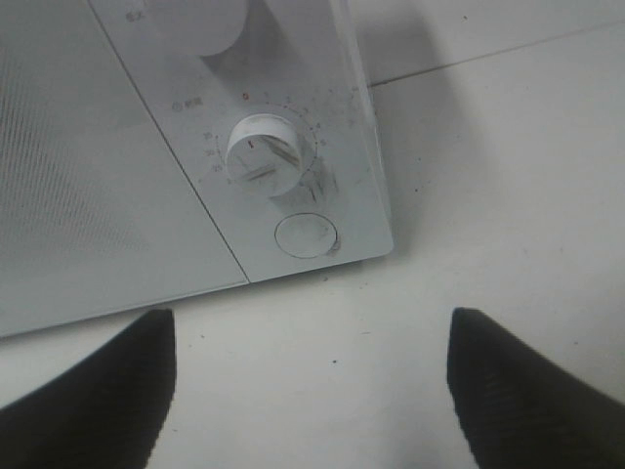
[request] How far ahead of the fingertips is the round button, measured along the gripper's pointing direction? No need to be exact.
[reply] The round button is 15 cm ahead.
